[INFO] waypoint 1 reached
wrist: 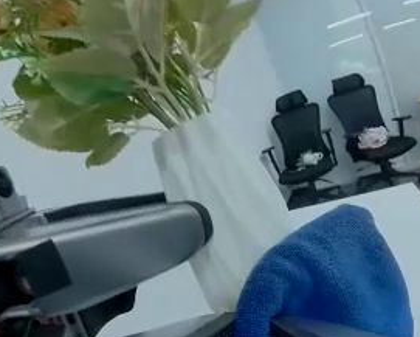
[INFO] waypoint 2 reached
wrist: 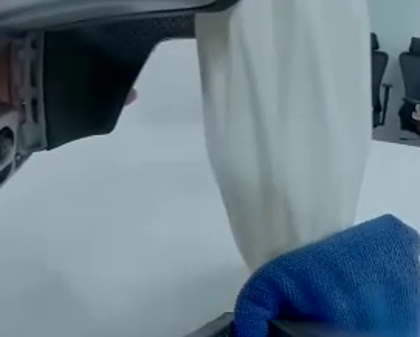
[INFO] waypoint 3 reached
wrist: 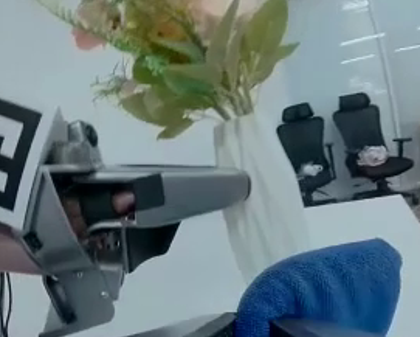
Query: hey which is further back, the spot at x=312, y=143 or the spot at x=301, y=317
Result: The spot at x=312, y=143.
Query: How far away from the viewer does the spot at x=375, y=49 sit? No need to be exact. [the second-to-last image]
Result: 1.7 m.
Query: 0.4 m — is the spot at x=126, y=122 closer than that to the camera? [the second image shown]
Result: No.
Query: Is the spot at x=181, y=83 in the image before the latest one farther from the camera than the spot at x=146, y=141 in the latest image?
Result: No.
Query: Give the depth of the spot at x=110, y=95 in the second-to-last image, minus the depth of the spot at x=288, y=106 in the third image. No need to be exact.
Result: -2.4 m.
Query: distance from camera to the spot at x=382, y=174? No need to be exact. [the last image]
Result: 1.6 m.
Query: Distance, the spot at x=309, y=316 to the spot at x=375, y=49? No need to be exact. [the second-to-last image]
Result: 2.5 m.
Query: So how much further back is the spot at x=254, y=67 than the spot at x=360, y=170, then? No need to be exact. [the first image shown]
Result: 0.3 m.
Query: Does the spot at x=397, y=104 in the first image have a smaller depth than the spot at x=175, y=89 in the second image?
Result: No.
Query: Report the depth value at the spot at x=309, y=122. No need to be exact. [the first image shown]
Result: 2.2 m.
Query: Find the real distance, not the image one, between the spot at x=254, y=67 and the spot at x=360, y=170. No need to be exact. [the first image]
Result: 1.6 m.
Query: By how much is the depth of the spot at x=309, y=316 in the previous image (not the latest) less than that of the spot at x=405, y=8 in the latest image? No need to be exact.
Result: 1.6 m.
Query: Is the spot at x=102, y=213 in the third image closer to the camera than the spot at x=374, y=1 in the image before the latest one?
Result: Yes.
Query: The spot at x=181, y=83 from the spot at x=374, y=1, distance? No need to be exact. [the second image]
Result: 2.1 m.
